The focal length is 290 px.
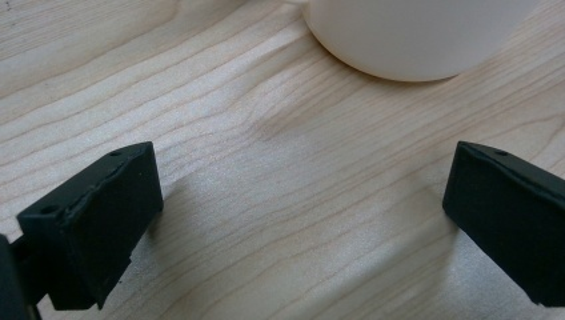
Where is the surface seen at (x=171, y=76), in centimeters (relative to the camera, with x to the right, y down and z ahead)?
(-4.4, -3.3, 11.4)

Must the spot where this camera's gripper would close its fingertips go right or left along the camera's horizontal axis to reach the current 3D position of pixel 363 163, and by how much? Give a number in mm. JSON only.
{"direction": "right", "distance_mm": 19}

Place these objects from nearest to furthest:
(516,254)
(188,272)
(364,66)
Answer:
1. (516,254)
2. (188,272)
3. (364,66)

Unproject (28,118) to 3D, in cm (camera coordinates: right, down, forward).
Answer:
(-9.4, -1.6, 10.6)

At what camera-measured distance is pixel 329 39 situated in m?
0.109

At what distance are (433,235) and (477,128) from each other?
0.152ft

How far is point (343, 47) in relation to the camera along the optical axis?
10.7 cm

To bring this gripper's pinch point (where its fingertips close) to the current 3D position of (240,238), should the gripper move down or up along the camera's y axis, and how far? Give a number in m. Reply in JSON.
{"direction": "down", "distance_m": 0.023}

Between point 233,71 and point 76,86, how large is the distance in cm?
6.1

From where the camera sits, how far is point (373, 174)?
101mm

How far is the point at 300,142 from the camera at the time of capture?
105mm

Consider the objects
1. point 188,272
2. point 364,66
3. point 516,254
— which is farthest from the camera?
point 364,66

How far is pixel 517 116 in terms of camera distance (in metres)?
0.111

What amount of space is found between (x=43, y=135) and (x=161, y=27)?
2.46 inches

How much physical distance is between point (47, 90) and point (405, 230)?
0.141 m

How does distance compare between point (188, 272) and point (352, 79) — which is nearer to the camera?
point (188, 272)

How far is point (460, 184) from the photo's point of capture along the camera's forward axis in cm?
7.9

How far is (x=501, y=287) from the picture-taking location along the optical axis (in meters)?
0.088

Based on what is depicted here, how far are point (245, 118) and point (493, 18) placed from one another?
84 mm

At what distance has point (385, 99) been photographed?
112mm

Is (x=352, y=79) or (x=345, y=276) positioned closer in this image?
(x=345, y=276)

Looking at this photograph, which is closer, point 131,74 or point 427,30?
point 427,30

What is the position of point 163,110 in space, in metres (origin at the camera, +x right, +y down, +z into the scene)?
(-0.045, -0.019, 0.109)

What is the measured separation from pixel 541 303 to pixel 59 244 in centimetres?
9.7

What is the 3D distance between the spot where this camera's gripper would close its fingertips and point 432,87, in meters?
0.059

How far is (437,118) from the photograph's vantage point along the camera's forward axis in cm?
11.0

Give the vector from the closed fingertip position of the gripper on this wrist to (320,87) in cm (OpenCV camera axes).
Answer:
(0.5, -3.1, 0.2)
